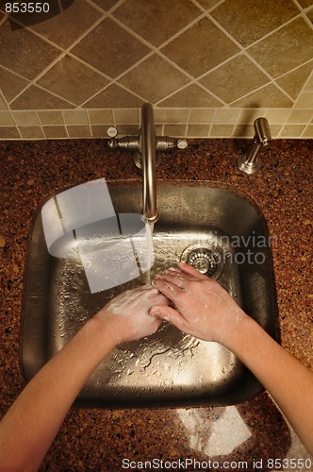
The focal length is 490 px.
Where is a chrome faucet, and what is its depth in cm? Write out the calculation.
Location: (147, 156)
Endpoints: (143, 104), (152, 222)
Span in pixels = √((152 - 143)² + (222 - 104)²) = 118 px
True span ≈ 19.3 cm
Depth = focal length × true span / span in pixels = 490 × 19.3 / 118 = 80.1 cm
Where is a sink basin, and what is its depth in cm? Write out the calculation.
Location: (133, 264)
Endpoints: (27, 272), (274, 304)
Span in pixels = √((274 - 27)² + (304 - 272)²) = 249 px
True span ≈ 53.0 cm
Depth = focal length × true span / span in pixels = 490 × 53.0 / 249 = 104.3 cm
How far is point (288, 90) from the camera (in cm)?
90.9
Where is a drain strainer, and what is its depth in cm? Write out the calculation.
Location: (205, 259)
Endpoints: (185, 249), (222, 268)
Span in pixels = √((222 - 185)² + (268 - 249)²) = 42 px
True span ≈ 9.5 cm
Depth = focal length × true span / span in pixels = 490 × 9.5 / 42 = 110.8 cm
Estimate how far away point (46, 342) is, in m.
1.004
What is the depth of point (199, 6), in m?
0.763
